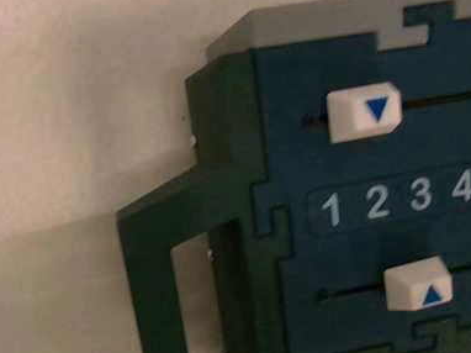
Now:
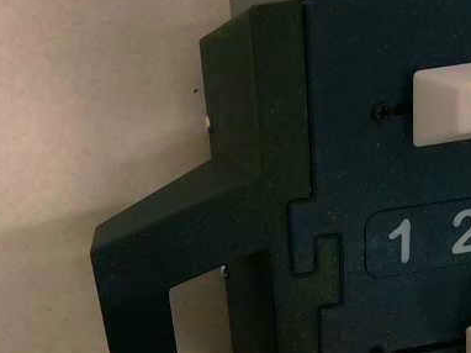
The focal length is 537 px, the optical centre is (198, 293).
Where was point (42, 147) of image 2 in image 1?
[65, 165]
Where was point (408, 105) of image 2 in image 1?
[326, 115]
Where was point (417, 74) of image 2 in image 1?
[329, 95]
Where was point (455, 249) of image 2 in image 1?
[370, 215]
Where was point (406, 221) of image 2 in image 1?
[334, 195]
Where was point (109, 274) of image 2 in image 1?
[128, 239]
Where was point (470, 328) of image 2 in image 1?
[386, 271]
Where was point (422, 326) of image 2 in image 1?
[353, 273]
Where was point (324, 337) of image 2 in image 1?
[283, 283]
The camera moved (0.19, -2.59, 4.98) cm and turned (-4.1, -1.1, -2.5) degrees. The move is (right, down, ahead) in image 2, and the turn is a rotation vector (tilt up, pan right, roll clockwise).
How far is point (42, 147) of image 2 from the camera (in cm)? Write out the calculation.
Match in image 1: (65, 165)
Lens distortion: small
Corrected for the turn = (65, 165) rotated by (4.1, 1.1, 2.5) degrees = (80, 119)
Parallax in x = 80 − 42 = 38 px
Pixels from centre = 80 − 198 = -118 px
Depth = (focal length × move right − pixels from centre × move ahead) ÷ parallax = (537 × 0.19 − (-118) × 4.98) ÷ 38 = (102.03 − (-587.64)) ÷ 38 = 689.67 ÷ 38 = 18.1 cm
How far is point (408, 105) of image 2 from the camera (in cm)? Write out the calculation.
Match in image 1: (326, 115)
Lens distortion: small
Corrected for the turn = (326, 115) rotated by (4.1, 1.1, 2.5) degrees = (349, 76)
Parallax in x = 349 − 408 = -59 px
Pixels from centre = 349 − 198 = 151 px
Depth = (focal length × move right − pixels from centre × move ahead) ÷ parallax = (537 × 0.19 − 151 × 4.98) ÷ (-59) = (102.03 − 751.98) ÷ (-59) = -649.95 ÷ (-59) = 11.0 cm
